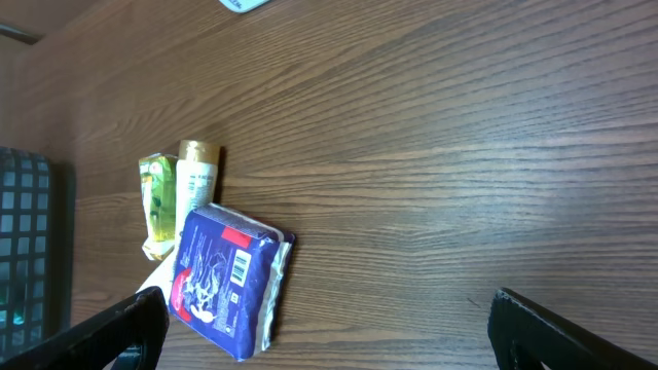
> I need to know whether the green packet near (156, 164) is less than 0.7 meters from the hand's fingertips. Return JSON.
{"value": true}
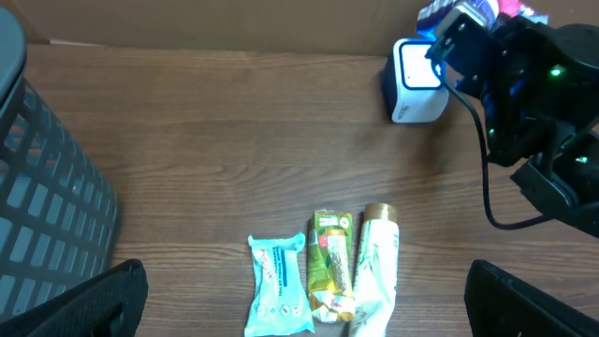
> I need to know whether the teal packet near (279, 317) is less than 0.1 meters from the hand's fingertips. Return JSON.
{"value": false}
